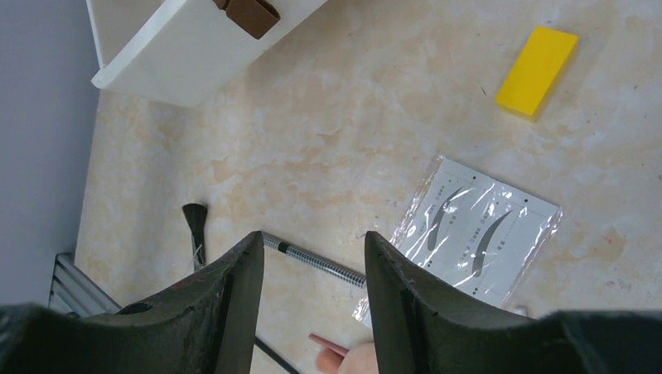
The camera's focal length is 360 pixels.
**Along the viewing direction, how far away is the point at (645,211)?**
206 mm

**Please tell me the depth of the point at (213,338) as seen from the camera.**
75 mm

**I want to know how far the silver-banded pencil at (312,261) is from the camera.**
325 mm

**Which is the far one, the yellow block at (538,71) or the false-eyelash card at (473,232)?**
The false-eyelash card

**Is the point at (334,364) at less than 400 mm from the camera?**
Yes

